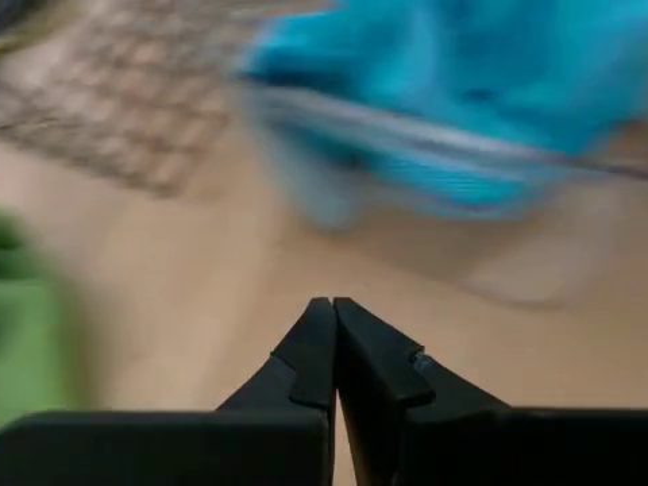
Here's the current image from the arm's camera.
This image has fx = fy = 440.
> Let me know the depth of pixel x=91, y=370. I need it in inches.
8.1
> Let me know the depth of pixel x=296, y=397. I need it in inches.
2.4
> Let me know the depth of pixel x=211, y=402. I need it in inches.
7.7
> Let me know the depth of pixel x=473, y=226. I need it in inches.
8.9
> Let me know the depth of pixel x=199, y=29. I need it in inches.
13.0
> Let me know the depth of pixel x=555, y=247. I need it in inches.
8.6
